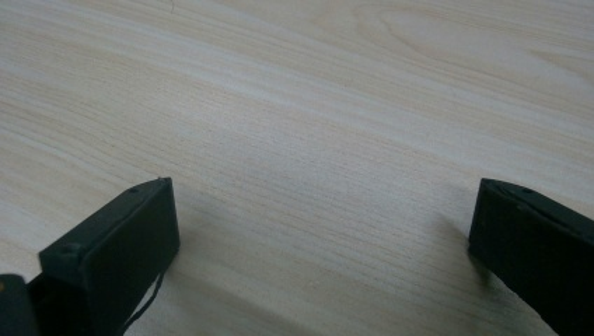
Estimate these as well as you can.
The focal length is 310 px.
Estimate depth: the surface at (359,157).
Depth: 111 mm.
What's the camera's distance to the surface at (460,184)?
107 mm.
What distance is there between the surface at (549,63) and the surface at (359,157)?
101 mm or so.
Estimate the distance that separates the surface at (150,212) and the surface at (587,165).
Somewhere around 145 mm.
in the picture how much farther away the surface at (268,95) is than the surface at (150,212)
My estimate is 55 mm.
